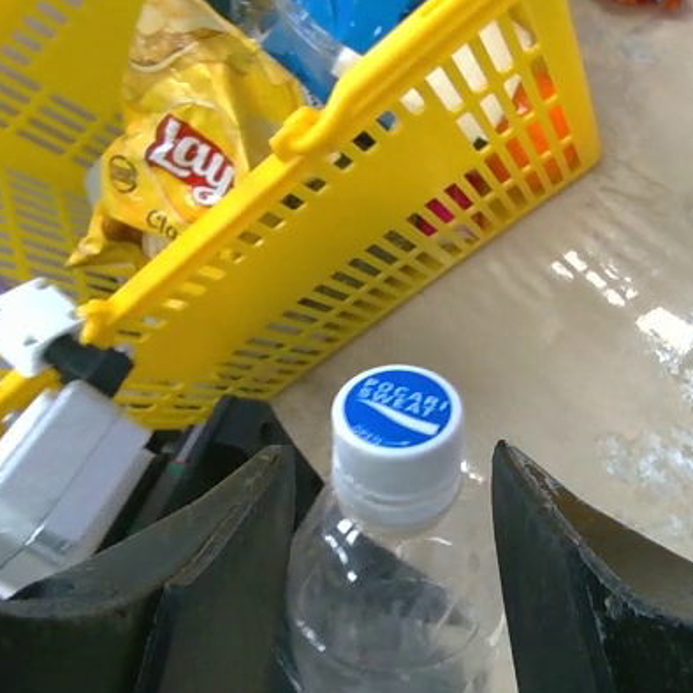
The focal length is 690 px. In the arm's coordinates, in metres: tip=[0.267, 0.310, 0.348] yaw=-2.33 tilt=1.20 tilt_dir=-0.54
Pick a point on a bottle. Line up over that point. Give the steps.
Bottle: at (394, 602)
Where the gripper would land: (395, 459)
Gap right in the picture ≈ -0.019 m
Gap up in the picture ≈ -0.032 m
Picture right, in the arm's axes = (cos(yaw), sin(yaw)) = (cos(-2.33), sin(-2.33)) = (-0.688, -0.725)
Picture up, in the arm's axes = (-sin(yaw), cos(yaw)) = (0.725, -0.688)
Move = gap right · picture right + gap up · picture up = -0.019 · (-0.688, -0.725) + (-0.032) · (0.725, -0.688) = (-0.010, 0.036) m
Target = tip + move = (0.267, 0.310) + (-0.010, 0.036) = (0.257, 0.346) m
Distance to move = √((-0.010)² + 0.036²) = 0.037 m
Lined up already (within 0.02 m)? 0.037 ≥ 0.02, so no
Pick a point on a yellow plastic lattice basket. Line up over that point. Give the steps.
Yellow plastic lattice basket: at (387, 183)
Where the gripper would land: (395, 459)
Gap right in the picture ≈ -0.096 m
Gap up in the picture ≈ 0.181 m
Picture right, in the arm's axes = (cos(yaw), sin(yaw)) = (cos(-2.33), sin(-2.33)) = (-0.688, -0.725)
Picture up, in the arm's axes = (-sin(yaw), cos(yaw)) = (0.725, -0.688)
Move = gap right · picture right + gap up · picture up = -0.096 · (-0.688, -0.725) + 0.181 · (0.725, -0.688) = (0.197, -0.055) m
Target = tip + move = (0.267, 0.310) + (0.197, -0.055) = (0.464, 0.255) m
Distance to move = √(0.197² + (-0.055)²) = 0.205 m
Lined up already (within 0.02 m)? 0.205 ≥ 0.02, so no
